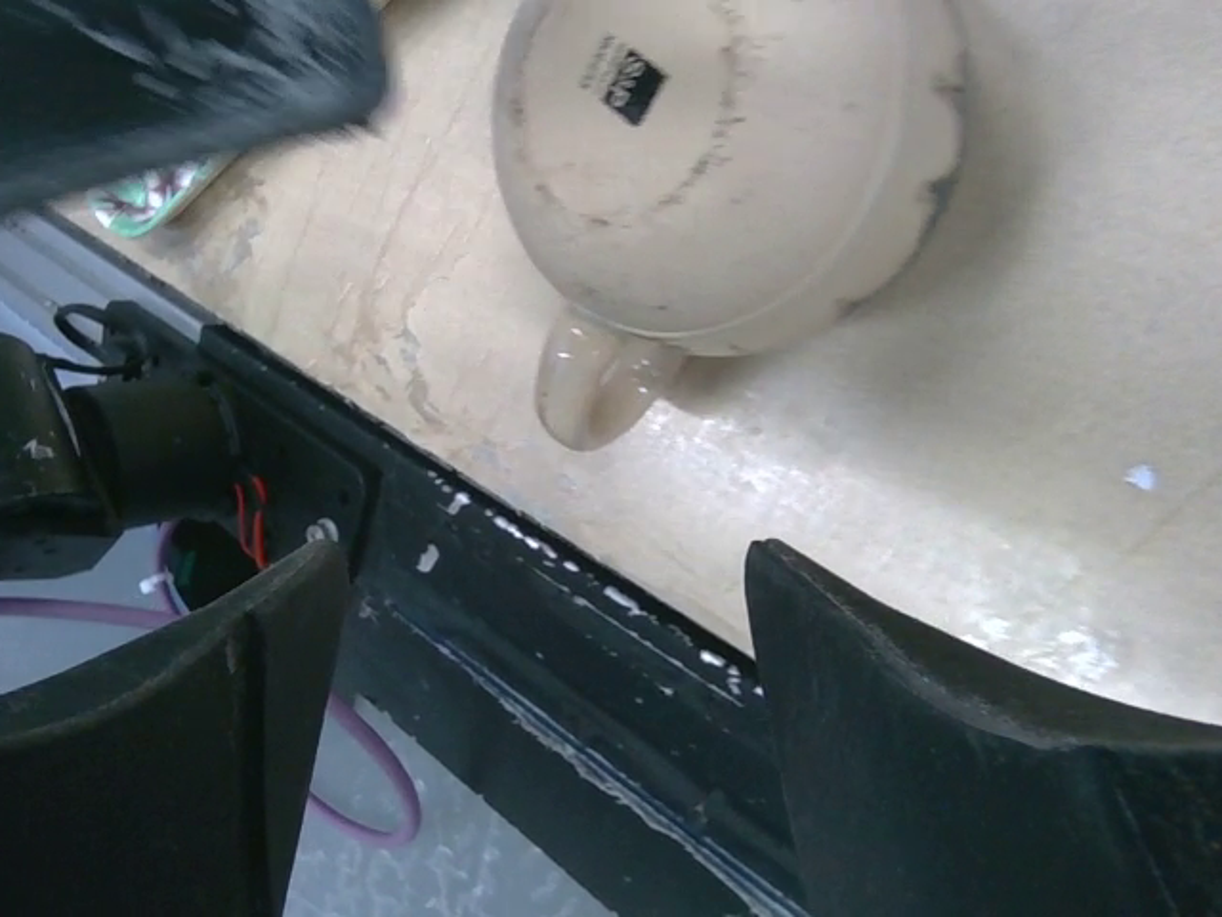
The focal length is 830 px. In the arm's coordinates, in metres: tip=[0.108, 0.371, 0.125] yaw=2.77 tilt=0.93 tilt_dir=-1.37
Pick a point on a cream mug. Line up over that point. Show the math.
Cream mug: at (726, 134)
Where the gripper would land: (784, 473)
Offset right in the image ≈ 0.023 m (as if seen from straight overhead; perspective puts the point's pixel left of the landing spot)
Offset up in the image ≈ 0.073 m
Image right, in the arm's axes = (cos(yaw), sin(yaw)) = (cos(2.77), sin(2.77)) = (-0.932, 0.363)
Image up, in the arm's axes = (-sin(yaw), cos(yaw)) = (-0.363, -0.932)
Move = offset right × image right + offset up × image up = 0.023 × (-0.932, 0.363) + 0.073 × (-0.363, -0.932) = (-0.048, -0.060) m
Target = tip + move = (0.108, 0.371) + (-0.048, -0.060) = (0.060, 0.311) m
Length of the move = √((-0.048)² + (-0.060)²) = 0.077 m
Already lined up (within 0.02 m)? 0.077 ≥ 0.02, so no
